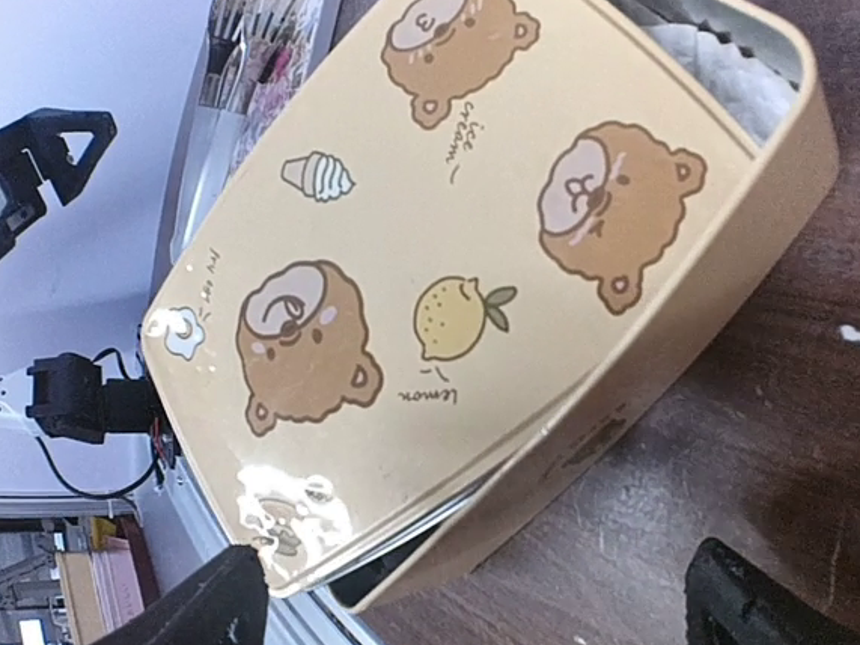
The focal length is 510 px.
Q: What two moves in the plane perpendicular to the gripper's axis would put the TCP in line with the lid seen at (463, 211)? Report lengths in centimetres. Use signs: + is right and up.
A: [-0.2, 6.0]
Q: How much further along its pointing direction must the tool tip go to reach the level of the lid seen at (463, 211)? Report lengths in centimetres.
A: 5.2
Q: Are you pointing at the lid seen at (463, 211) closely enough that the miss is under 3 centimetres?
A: no
